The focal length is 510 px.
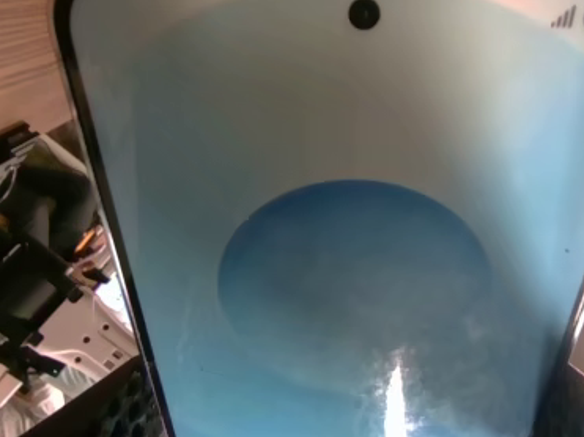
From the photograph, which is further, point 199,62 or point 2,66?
point 2,66

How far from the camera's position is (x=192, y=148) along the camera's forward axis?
0.233 ft

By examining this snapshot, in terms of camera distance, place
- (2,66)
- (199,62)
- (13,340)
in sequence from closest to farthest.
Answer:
(199,62), (2,66), (13,340)

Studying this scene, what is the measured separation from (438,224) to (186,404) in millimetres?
55

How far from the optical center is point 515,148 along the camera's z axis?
2.56 inches

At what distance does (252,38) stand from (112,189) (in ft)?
0.098

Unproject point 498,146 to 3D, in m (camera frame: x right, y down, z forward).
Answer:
(0.028, -0.010, 0.065)

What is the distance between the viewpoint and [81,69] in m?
0.068

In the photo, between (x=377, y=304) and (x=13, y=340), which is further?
(x=13, y=340)

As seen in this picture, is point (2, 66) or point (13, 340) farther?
point (13, 340)

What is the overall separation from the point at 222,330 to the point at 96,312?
0.443m

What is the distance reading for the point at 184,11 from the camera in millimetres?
62

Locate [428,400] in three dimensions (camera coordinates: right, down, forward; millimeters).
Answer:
(24, 32, 87)

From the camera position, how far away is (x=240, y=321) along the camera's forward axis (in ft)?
0.274

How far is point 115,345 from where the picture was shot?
49.0cm

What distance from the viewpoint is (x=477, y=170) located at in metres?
0.067

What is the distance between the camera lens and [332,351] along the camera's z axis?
0.278 ft

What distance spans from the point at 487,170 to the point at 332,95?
0.077 ft

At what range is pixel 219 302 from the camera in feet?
0.269

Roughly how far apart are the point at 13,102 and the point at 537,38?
55.4cm

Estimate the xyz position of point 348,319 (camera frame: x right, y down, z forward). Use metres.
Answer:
(0.009, 0.016, 0.082)

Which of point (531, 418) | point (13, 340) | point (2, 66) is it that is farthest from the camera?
point (13, 340)

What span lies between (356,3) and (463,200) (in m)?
0.030
